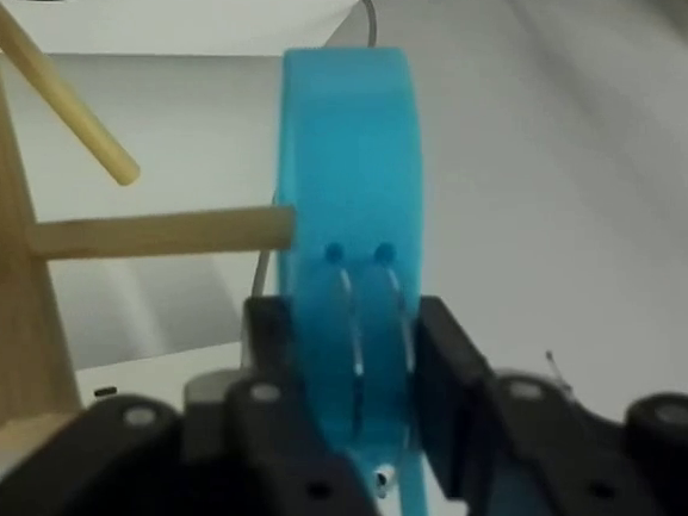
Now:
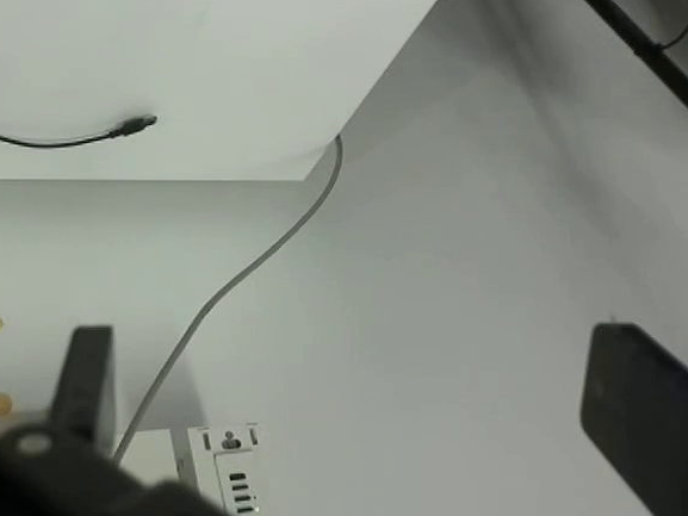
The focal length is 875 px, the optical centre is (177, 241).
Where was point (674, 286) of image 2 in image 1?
[659, 169]
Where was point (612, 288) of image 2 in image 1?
[608, 174]
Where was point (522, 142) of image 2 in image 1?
[499, 27]
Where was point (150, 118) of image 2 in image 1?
out of view
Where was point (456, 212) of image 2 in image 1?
[453, 99]
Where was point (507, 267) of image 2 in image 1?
[512, 155]
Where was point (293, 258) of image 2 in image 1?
hidden
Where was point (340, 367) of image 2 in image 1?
hidden
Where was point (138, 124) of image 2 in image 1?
out of view
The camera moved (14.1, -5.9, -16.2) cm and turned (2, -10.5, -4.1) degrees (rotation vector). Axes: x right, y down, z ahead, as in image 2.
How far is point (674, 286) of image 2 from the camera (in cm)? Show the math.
In image 1: (659, 169)
Lens distortion: small
Without the rotation = (659, 169) rotated by (-2, 10.5, 4.1) degrees = (897, 238)
Parallax in x = 897 - 674 = 223 px
Pixels from centre = 897 - 177 = 720 px
Depth = (focal length × move right - pixels from centre × move ahead) / parallax = (875 × 14.1 - 720 × (-16.2)) / 223 = (12337.5 - (-11664)) / 223 = 24001.5 / 223 = 107.6 cm
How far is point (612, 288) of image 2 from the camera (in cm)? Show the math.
In image 1: (608, 174)
Lens distortion: small
Without the rotation = (608, 174) rotated by (-2, 10.5, 4.1) degrees = (832, 239)
Parallax in x = 832 - 612 = 220 px
Pixels from centre = 832 - 177 = 655 px
Depth = (focal length × move right - pixels from centre × move ahead) / parallax = (875 × 14.1 - 655 × (-16.2)) / 220 = (12337.5 - (-10611)) / 220 = 22948.5 / 220 = 104.3 cm
